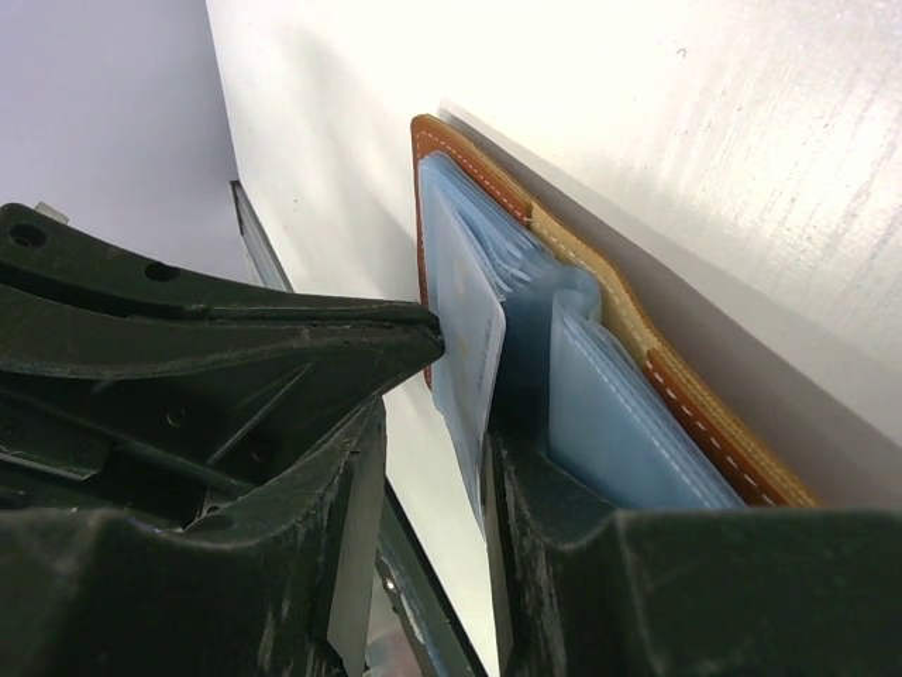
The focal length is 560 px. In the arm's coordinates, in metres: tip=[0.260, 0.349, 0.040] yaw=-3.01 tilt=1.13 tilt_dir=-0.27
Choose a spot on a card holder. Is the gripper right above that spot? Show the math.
Card holder: at (517, 310)
Where the gripper would land: (464, 404)
Gap right in the picture: about 0.023 m
Gap up in the picture: about 0.038 m
Picture right, in the arm's axes = (cos(yaw), sin(yaw)) = (cos(-3.01), sin(-3.01)) = (-0.991, -0.131)
Picture up, in the arm's axes = (-sin(yaw), cos(yaw)) = (0.131, -0.991)
Move = gap right * picture right + gap up * picture up = 0.023 * (-0.991, -0.131) + 0.038 * (0.131, -0.991) = (-0.018, -0.041) m
New position = tip + move = (0.260, 0.349) + (-0.018, -0.041) = (0.242, 0.308) m
Length of the move = sqrt((-0.018)^2 + (-0.041)^2) = 0.045 m
Lined up (within 0.02 m)? 0.045 >= 0.02, so no
